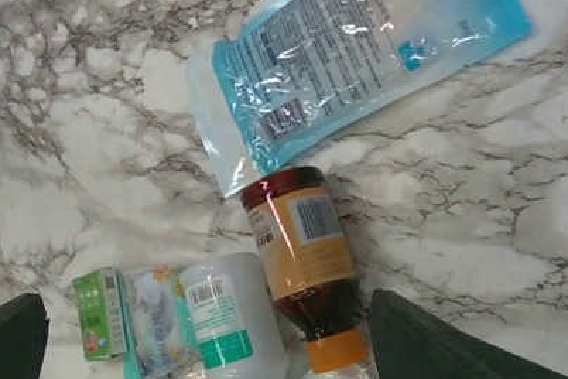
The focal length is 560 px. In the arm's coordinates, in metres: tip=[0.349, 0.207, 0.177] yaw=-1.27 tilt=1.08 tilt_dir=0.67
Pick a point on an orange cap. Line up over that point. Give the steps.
Orange cap: at (345, 348)
Spot straight below the gripper: (393, 294)
Offset right in the image: about -0.014 m
Offset up in the image: about -0.025 m
Image right, in the arm's axes = (cos(yaw), sin(yaw)) = (cos(-1.27), sin(-1.27)) = (0.296, -0.955)
Image up, in the arm's axes = (-sin(yaw), cos(yaw)) = (0.955, 0.296)
Move = offset right * image right + offset up * image up = -0.014 * (0.296, -0.955) + (-0.025) * (0.955, 0.296) = (-0.028, 0.006) m
Target = tip + move = (0.349, 0.207) + (-0.028, 0.006) = (0.321, 0.213) m
Length of the move = sqrt((-0.028)^2 + 0.006^2) = 0.029 m
Lined up before moving (within 0.02 m)? 0.029 >= 0.02, so no
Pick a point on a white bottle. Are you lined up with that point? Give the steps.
White bottle: at (239, 337)
Spot straight below the gripper: (393, 294)
Offset right in the image: about -0.067 m
Offset up in the image: about -0.021 m
Image right, in the arm's axes = (cos(yaw), sin(yaw)) = (cos(-1.27), sin(-1.27)) = (0.296, -0.955)
Image up, in the arm's axes = (-sin(yaw), cos(yaw)) = (0.955, 0.296)
Move = offset right * image right + offset up * image up = -0.067 * (0.296, -0.955) + (-0.021) * (0.955, 0.296) = (-0.040, 0.058) m
Target = tip + move = (0.349, 0.207) + (-0.040, 0.058) = (0.309, 0.265) m
Length of the move = sqrt((-0.040)^2 + 0.058^2) = 0.070 m
Lined up (within 0.02 m)? 0.070 >= 0.02, so no
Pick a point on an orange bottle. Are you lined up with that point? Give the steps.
Orange bottle: at (311, 273)
Spot straight below the gripper: (393, 294)
Offset right in the image: about -0.026 m
Offset up in the image: about 0.010 m
Image right, in the arm's axes = (cos(yaw), sin(yaw)) = (cos(-1.27), sin(-1.27)) = (0.296, -0.955)
Image up, in the arm's axes = (-sin(yaw), cos(yaw)) = (0.955, 0.296)
Move = offset right * image right + offset up * image up = -0.026 * (0.296, -0.955) + 0.010 * (0.955, 0.296) = (0.002, 0.028) m
Target = tip + move = (0.349, 0.207) + (0.002, 0.028) = (0.351, 0.235) m
Length of the move = sqrt(0.002^2 + 0.028^2) = 0.028 m
Lined up (within 0.02 m)? 0.028 >= 0.02, so no
